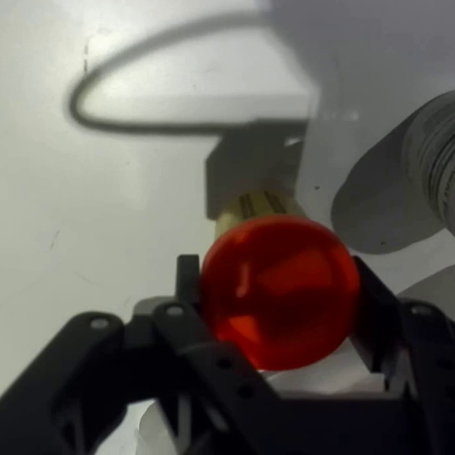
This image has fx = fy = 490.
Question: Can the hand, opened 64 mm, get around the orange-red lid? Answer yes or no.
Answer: yes

